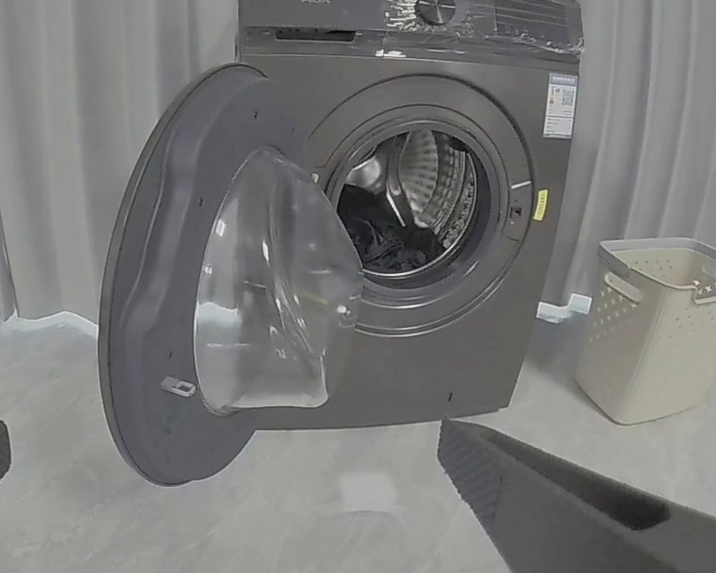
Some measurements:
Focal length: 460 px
Measured from the camera, the washing machine at 517,350 is 98 cm away.
Along the camera's viewing axis, the spot at 420,85 is 69 cm out.
The segment joining the spot at 174,76 and the washing machine at 517,350 has a length of 97 cm.
Relative to the spot at 226,108, the spot at 5,562 is further back by 18 cm.
The depth of the spot at 175,381 is 34 cm.
From the viewpoint of this photo, the spot at 174,76 is 93 cm away.
From the viewpoint of this photo, the spot at 550,374 is 123 cm away.
Going straight from the spot at 420,85 to the spot at 5,562 covers 99 cm.
